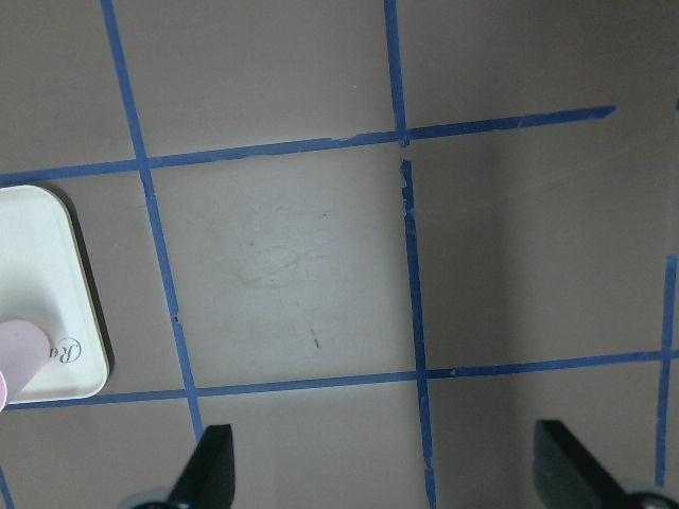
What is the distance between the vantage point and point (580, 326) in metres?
0.480

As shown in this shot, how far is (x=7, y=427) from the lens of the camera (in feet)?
1.765

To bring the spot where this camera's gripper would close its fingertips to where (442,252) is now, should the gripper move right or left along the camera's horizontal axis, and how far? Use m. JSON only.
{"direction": "right", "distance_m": 0.083}

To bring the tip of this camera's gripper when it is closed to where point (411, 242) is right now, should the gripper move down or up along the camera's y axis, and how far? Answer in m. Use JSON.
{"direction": "up", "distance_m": 0.071}

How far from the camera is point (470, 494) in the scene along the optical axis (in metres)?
0.536

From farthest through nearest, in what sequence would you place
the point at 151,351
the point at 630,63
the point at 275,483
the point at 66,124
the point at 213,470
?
the point at 275,483
the point at 151,351
the point at 66,124
the point at 630,63
the point at 213,470

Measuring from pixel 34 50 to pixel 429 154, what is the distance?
1.187 feet

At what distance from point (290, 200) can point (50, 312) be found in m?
0.272

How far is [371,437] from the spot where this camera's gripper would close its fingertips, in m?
0.387

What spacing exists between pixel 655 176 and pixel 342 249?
11.40 inches

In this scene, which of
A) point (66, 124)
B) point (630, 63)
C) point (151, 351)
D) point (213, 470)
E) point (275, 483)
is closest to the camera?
point (213, 470)

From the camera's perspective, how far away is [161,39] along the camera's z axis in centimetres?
42.6

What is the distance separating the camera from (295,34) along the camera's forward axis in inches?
16.56

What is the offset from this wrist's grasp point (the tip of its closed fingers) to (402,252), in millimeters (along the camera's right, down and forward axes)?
(45, -61, 308)

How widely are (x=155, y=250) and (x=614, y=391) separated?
479mm

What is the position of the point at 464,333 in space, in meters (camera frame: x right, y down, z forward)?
(0.121, 0.076, 0.487)

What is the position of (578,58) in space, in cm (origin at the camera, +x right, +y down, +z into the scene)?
(20.0, -16.8, 41.7)

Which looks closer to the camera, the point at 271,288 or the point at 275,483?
the point at 271,288

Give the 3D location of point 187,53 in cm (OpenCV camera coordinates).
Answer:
(-13.5, -17.7, 42.8)

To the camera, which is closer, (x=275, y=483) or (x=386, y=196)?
(x=386, y=196)

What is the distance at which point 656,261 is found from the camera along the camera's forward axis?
1.509 ft

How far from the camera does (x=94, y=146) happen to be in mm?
454

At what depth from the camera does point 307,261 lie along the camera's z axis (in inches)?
18.67

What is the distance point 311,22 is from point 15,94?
0.906ft

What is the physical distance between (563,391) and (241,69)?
440 mm

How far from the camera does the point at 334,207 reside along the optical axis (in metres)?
0.459
